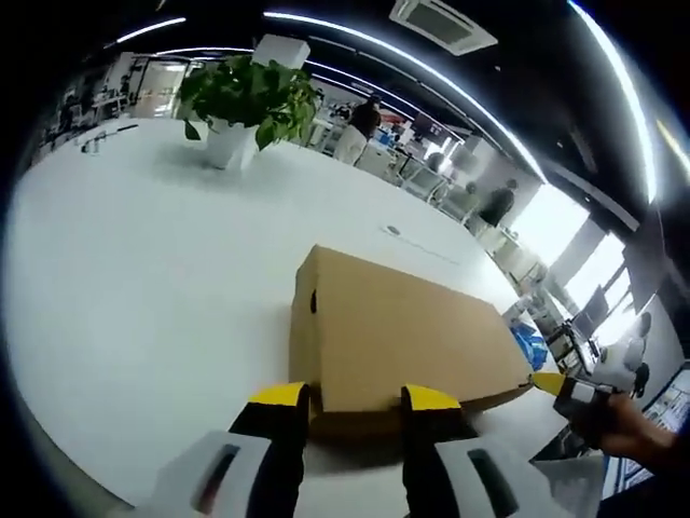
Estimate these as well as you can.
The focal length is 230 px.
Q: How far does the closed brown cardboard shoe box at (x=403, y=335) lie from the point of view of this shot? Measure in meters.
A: 0.163 meters
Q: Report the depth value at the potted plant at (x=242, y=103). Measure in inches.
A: 11.9 inches
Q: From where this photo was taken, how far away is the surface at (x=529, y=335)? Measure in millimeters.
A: 441 millimeters
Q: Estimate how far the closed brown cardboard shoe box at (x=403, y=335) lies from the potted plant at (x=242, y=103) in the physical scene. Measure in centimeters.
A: 48.3 centimeters
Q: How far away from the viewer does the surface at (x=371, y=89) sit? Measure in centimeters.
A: 390.0 centimeters
